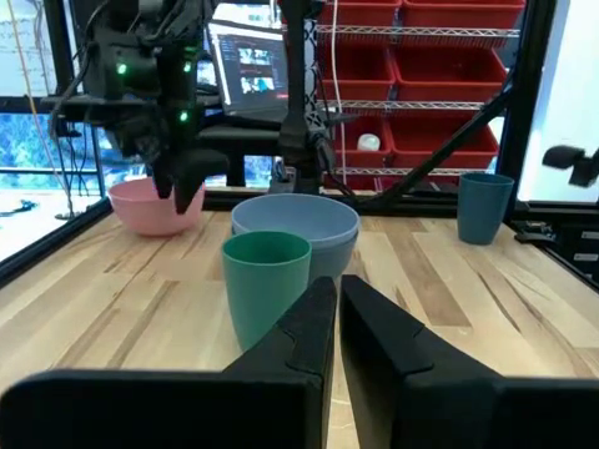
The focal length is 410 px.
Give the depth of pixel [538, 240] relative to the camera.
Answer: 25.6 inches
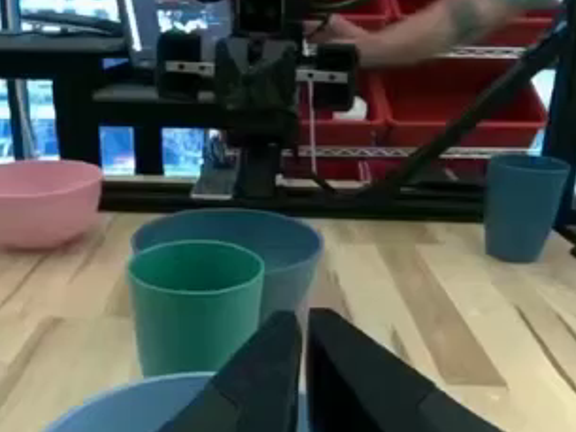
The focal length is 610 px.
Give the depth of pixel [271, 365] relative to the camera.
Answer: 3.1 inches
